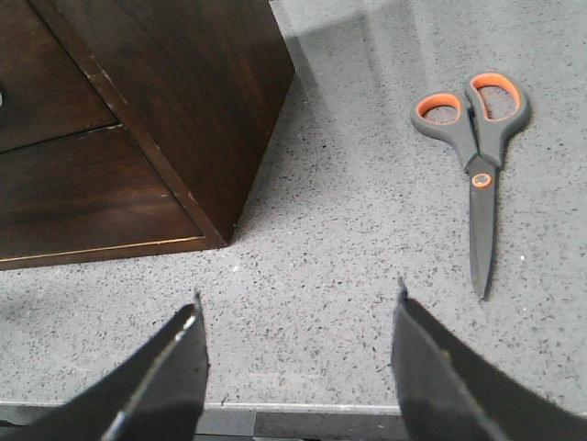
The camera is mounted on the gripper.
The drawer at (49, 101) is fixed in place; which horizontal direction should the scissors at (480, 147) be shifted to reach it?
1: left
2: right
1
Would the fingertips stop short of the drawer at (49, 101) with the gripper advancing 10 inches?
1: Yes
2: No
2
